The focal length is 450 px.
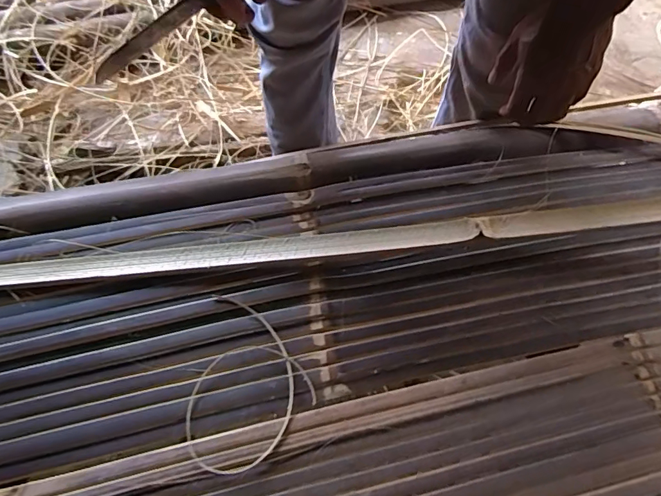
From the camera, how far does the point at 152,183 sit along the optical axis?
0.53m

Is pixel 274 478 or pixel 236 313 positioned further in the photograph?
pixel 236 313

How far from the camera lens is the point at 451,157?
57.2cm

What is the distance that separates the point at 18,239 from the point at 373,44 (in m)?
0.98

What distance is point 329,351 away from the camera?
41.7 cm

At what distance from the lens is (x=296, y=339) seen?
421mm

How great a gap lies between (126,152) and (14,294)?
1.731 ft

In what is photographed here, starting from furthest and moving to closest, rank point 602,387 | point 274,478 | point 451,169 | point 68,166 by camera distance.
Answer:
point 68,166 → point 451,169 → point 602,387 → point 274,478

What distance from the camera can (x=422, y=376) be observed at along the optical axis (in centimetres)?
41.9

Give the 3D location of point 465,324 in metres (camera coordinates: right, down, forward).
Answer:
(0.135, 0.077, 0.449)

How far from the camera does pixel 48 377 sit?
40.2cm

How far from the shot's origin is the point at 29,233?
1.528 feet

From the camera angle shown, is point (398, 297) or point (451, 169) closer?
point (398, 297)

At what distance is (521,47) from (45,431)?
571mm

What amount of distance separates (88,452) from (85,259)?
17.7 centimetres

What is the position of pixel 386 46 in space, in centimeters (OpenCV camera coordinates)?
(14.8, -52.9, 118.0)

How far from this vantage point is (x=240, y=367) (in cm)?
40.6

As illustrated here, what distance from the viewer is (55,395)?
0.40 m

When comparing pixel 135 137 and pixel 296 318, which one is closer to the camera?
pixel 296 318

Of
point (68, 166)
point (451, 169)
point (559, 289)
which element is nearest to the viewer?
point (559, 289)

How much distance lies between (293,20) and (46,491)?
52.9 centimetres

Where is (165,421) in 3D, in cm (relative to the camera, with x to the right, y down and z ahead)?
(-13.9, 14.7, 37.9)

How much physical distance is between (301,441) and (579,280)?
331 mm
